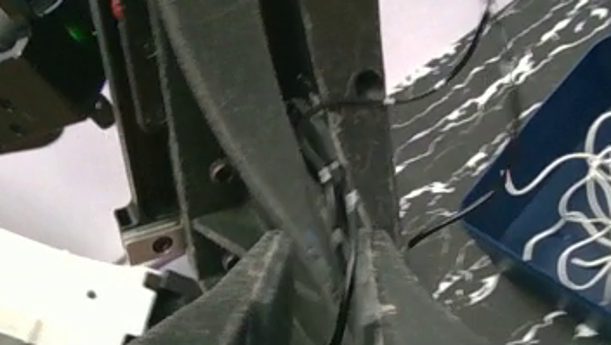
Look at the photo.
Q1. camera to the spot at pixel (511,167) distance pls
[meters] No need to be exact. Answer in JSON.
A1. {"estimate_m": 0.52}

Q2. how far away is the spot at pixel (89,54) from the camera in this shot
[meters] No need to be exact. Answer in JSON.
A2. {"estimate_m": 0.28}

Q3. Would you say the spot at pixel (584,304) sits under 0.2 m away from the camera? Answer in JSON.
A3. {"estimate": false}

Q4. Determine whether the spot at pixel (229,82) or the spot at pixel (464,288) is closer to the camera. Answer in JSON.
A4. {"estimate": "spot at pixel (229,82)"}

